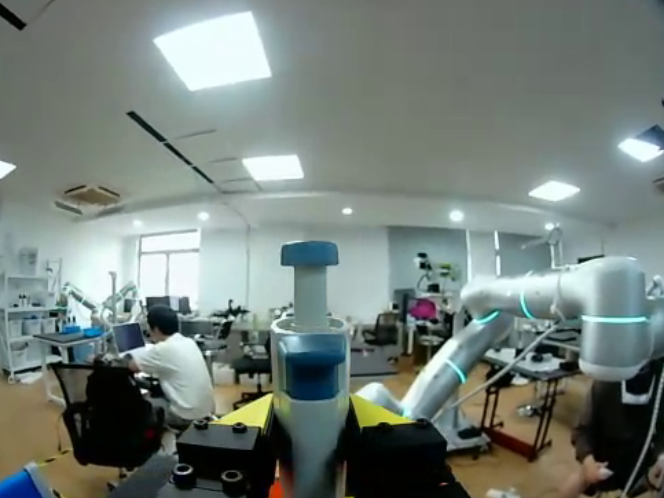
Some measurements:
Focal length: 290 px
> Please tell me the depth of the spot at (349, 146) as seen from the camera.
~2.77 m
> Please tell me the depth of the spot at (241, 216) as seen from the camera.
~4.83 m
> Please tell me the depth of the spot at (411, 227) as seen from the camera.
~5.62 m
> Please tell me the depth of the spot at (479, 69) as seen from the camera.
~1.48 m
